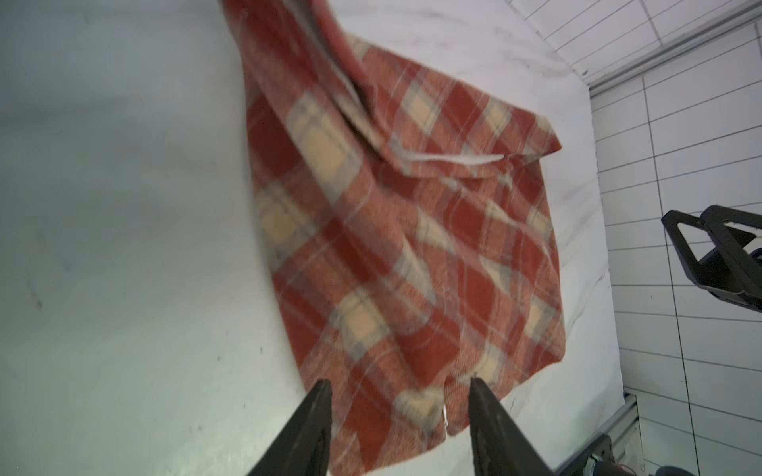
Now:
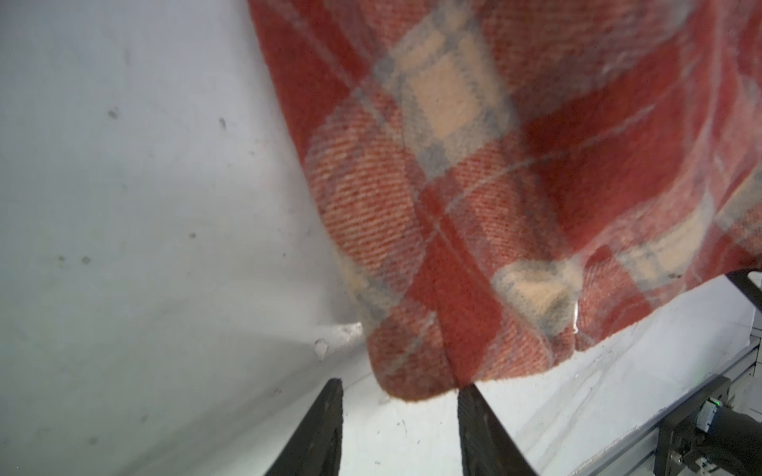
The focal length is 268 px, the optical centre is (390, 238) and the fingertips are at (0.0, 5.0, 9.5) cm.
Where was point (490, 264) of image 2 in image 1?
[392, 393]
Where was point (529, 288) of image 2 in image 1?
[416, 403]
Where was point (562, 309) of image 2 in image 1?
[435, 413]
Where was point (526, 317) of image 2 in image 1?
[414, 421]
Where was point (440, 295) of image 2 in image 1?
[358, 422]
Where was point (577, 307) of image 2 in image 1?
[446, 409]
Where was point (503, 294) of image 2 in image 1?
[401, 410]
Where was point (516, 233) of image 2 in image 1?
[402, 376]
